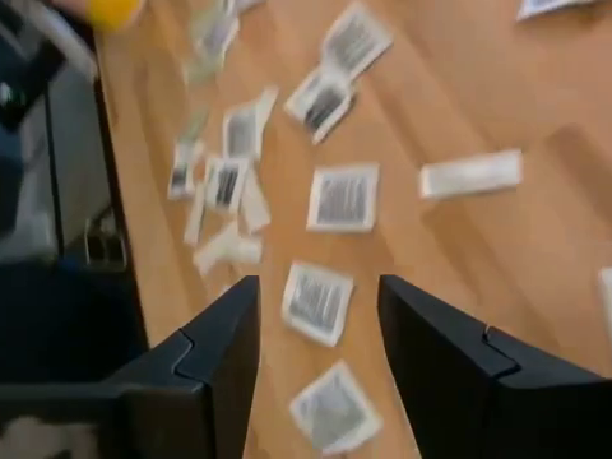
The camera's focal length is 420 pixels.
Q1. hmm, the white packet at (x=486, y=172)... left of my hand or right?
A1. Right.

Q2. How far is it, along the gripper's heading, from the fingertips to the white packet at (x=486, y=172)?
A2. ~0.158 m.

